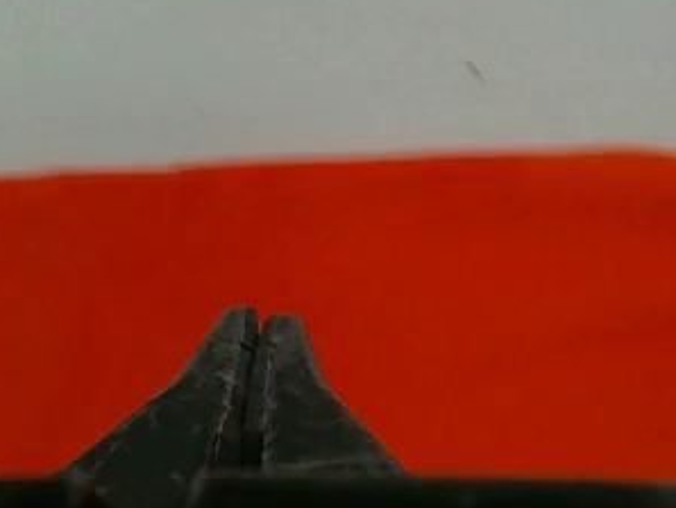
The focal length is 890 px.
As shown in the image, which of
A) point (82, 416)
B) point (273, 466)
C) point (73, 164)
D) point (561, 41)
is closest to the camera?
point (273, 466)

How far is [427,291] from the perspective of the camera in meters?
0.362

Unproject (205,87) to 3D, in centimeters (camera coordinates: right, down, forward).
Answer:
(-5.8, -7.3, 38.6)

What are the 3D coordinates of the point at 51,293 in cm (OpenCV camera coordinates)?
(-11.5, 1.6, 35.2)

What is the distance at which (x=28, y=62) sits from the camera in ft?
1.250

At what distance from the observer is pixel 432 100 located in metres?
0.396

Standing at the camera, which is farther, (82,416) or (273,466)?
(82,416)

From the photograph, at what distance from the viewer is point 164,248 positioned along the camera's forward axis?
0.360 m

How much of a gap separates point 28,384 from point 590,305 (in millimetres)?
227

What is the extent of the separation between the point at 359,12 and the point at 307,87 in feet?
0.150

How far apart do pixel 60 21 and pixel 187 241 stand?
0.393 ft

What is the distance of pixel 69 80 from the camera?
380 millimetres

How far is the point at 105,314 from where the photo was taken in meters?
0.350

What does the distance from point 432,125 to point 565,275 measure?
8.6 cm

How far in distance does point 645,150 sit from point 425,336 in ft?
0.439

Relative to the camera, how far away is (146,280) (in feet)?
1.166

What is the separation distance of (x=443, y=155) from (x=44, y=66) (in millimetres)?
178

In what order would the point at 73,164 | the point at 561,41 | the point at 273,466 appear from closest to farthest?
the point at 273,466 → the point at 73,164 → the point at 561,41

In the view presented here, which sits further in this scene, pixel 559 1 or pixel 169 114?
pixel 559 1

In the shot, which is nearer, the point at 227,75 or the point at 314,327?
the point at 314,327

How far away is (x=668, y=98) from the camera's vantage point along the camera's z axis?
1.340ft

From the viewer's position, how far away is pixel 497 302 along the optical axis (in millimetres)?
365

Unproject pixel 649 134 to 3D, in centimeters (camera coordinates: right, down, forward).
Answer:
(13.9, -5.3, 40.2)
